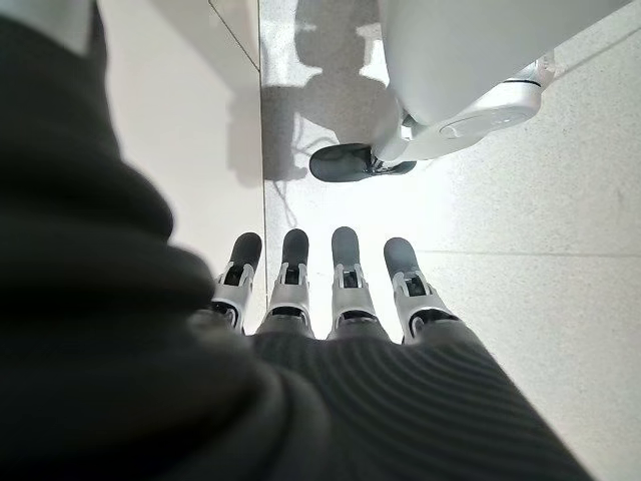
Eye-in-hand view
viewer distance to pixel (248,47): 38 centimetres
pixel (574,414) depth value: 53 centimetres
nearer of pixel (553,313) and pixel (362,371): pixel (362,371)
pixel (553,313) ↔ pixel (248,47) distance: 64 centimetres
nearer to lens (pixel (206,228) / pixel (594,71)): pixel (206,228)
